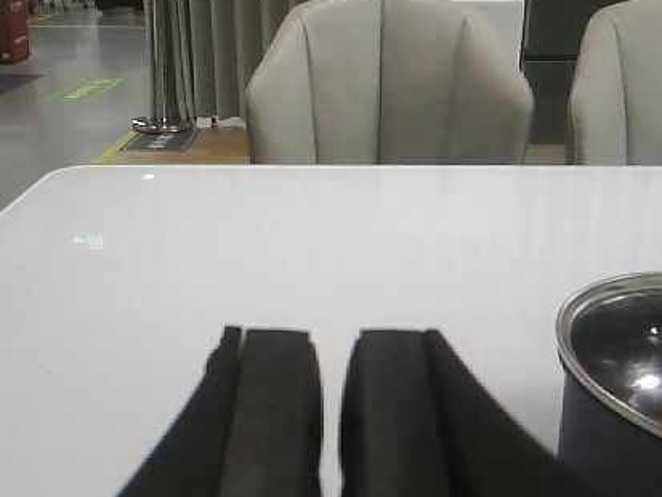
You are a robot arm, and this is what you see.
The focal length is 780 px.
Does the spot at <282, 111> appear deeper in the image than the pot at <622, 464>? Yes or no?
yes
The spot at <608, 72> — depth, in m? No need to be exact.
1.30 metres
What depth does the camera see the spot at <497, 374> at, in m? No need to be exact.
0.51 metres
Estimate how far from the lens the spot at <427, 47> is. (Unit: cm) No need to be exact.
137 centimetres
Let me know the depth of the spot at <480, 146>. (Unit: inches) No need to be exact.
52 inches
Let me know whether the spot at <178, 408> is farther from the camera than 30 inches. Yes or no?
no
